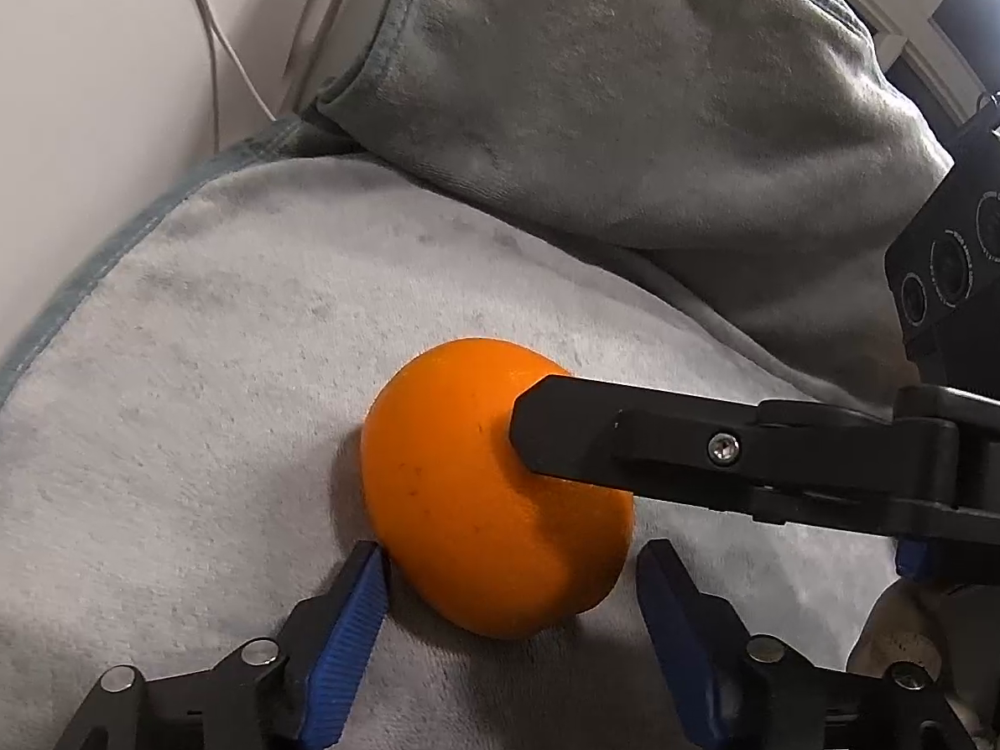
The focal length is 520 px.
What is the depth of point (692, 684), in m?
0.08
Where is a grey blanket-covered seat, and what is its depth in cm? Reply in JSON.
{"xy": [621, 148], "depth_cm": 23.1}
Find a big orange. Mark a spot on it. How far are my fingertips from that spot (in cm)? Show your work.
Where the fingertips would meet: pixel (515, 551), depth ~ 13.1 cm
Big orange: pixel (509, 549), depth ~ 10.1 cm
Ahead = object depth - fingertip depth = 10.1 - 13.1 = -3.0 cm
Right of the fingertips ~ -0.1 cm
Down from the fingertips ~ -0.8 cm
Total distance = sqrt(ahead**2 + right**2 + down**2) = sqrt((-3.0)**2 + (-0.1)**2 + (-0.8)**2) = 3.1 cm
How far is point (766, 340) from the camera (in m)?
0.33
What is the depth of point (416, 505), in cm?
10.5
